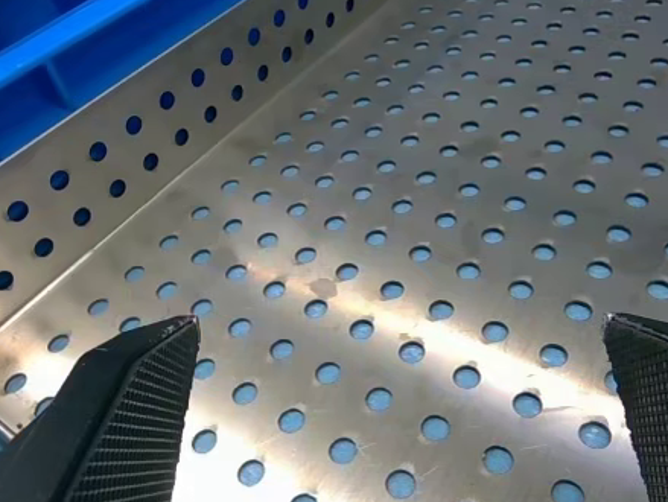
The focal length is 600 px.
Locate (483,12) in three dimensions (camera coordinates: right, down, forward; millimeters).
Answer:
(71, -114, 292)

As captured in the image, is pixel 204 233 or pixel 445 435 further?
pixel 204 233

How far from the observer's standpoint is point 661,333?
0.088 m

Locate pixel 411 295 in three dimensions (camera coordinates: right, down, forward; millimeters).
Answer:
(23, 14, 180)

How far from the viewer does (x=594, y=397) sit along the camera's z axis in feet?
0.487

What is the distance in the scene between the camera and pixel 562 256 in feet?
0.597

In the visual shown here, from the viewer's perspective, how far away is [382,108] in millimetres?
248

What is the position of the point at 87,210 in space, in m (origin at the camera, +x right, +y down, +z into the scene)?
(-0.084, -0.014, 0.205)

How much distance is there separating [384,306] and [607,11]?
7.65 inches

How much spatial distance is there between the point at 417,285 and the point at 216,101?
0.369 feet

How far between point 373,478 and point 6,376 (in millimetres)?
113

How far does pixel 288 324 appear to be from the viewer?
17.8 centimetres

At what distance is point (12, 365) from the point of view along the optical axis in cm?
18.0

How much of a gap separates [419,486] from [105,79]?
6.68 inches

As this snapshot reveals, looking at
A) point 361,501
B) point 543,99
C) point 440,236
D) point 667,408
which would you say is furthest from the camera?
point 543,99

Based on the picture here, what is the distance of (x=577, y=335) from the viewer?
0.162 meters

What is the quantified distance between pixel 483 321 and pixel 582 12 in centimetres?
18.5

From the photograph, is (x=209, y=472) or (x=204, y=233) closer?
(x=209, y=472)

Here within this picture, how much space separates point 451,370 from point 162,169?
0.429ft

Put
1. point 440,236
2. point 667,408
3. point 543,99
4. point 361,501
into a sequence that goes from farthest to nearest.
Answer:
point 543,99 > point 440,236 > point 361,501 > point 667,408

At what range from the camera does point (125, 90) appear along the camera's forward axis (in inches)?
7.80

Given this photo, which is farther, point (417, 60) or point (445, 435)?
point (417, 60)

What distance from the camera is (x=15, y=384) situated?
0.578ft
